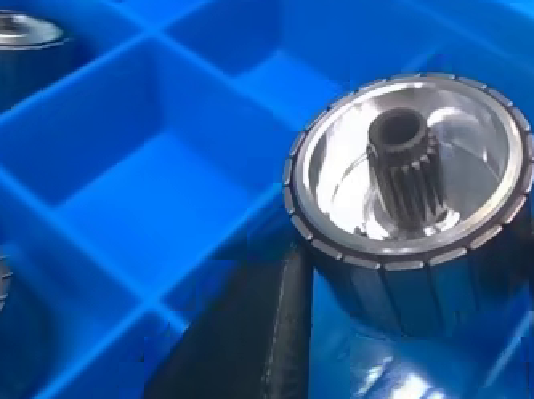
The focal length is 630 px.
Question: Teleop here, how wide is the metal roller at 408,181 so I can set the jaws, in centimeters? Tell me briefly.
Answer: In reality, the metal roller at 408,181 is 3.7 centimeters wide.

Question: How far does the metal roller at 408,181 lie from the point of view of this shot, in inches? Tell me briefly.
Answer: From the lens, the metal roller at 408,181 is about 3.5 inches away.

